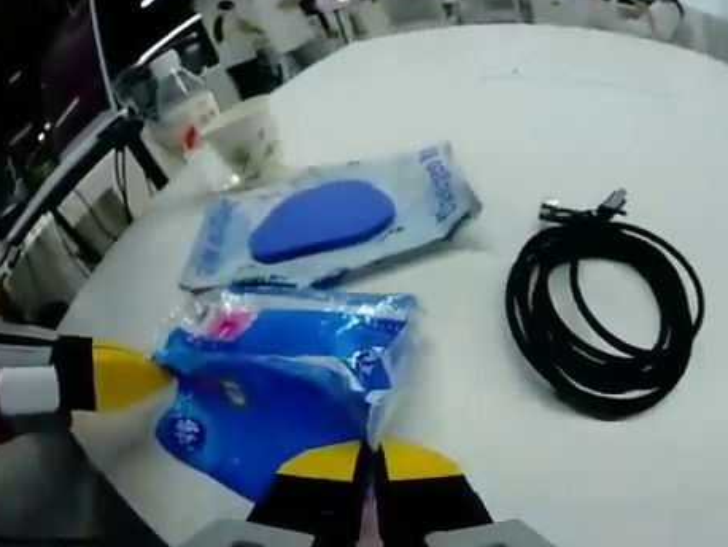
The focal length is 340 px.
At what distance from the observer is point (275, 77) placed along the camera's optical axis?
2.863 metres

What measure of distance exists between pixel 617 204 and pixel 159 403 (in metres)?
0.312

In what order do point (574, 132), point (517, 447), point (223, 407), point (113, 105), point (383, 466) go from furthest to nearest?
point (113, 105)
point (574, 132)
point (223, 407)
point (517, 447)
point (383, 466)

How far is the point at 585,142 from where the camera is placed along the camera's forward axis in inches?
9.36

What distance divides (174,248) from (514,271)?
1.020 ft

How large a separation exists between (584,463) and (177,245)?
36.8 cm

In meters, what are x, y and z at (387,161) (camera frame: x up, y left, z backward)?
(0.092, -0.019, -0.264)

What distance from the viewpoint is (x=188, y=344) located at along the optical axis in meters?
0.150

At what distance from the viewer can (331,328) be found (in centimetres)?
14.6

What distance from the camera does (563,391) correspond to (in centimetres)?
11.8

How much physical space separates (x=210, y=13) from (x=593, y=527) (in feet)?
14.362

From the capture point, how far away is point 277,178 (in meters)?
0.328

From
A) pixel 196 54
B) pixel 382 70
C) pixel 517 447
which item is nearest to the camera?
pixel 517 447

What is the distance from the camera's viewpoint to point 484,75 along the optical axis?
1.329 feet

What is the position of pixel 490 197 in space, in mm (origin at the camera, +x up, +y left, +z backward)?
(53, -88, -220)

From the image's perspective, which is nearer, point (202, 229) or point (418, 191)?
point (418, 191)

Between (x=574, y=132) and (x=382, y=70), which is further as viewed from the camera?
(x=382, y=70)

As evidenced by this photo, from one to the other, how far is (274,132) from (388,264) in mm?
197

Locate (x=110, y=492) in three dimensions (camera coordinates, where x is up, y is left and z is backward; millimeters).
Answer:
(-144, 169, -140)

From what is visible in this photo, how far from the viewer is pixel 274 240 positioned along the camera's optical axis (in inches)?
9.33

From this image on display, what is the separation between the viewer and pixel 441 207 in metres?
0.204

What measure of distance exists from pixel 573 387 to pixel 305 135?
0.393 meters

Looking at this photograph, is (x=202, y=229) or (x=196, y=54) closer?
(x=202, y=229)
